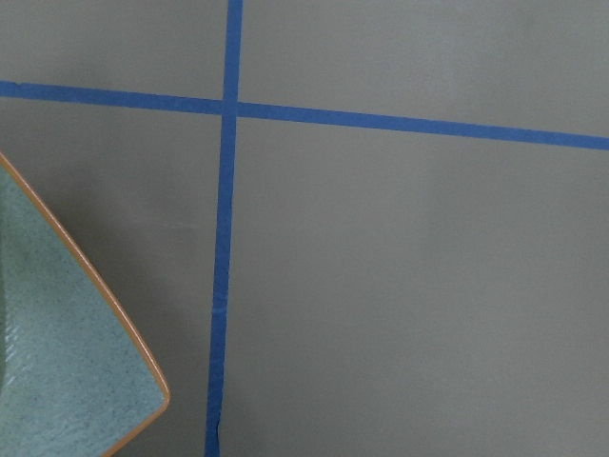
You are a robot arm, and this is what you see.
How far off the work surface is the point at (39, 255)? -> Approximately 5.0 centimeters.
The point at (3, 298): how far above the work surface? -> Approximately 3.5 centimeters.
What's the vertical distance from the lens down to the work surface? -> Approximately 30.5 centimeters.
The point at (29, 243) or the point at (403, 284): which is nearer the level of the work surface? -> The point at (403, 284).
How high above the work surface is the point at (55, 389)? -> Approximately 4.2 centimeters.
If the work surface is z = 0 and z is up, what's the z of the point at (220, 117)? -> Approximately 0.0 centimeters.
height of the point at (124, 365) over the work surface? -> Approximately 5.7 centimeters.
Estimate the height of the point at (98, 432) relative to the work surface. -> Approximately 5.5 centimeters.
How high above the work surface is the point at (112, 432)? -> Approximately 5.8 centimeters.
